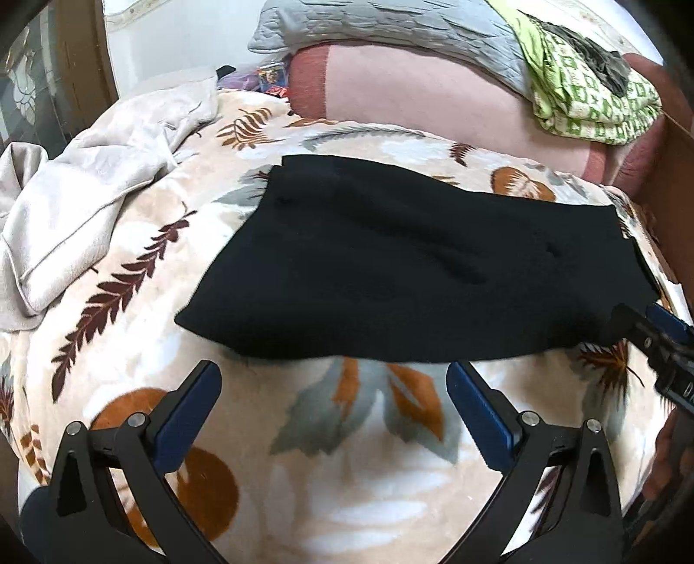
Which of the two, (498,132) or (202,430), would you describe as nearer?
(202,430)

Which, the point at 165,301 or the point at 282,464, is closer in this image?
the point at 282,464

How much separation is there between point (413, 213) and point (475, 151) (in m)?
0.309

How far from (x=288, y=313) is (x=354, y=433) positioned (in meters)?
0.079

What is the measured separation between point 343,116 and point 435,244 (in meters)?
0.407

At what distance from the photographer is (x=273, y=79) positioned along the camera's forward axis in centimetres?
44.3

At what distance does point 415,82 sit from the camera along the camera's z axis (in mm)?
388

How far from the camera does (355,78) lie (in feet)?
1.337

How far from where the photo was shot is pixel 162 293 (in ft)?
0.571

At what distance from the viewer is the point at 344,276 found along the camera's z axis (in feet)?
0.575

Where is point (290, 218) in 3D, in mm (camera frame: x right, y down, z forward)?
(-36, -55, 218)

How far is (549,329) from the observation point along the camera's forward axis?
15.2cm

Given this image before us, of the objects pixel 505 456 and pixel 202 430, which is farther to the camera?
pixel 202 430

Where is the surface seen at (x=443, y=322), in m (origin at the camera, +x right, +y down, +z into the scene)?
(0.068, 0.024, 0.155)

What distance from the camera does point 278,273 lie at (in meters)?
0.179

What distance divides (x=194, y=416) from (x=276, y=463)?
65mm

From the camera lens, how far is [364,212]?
213 mm
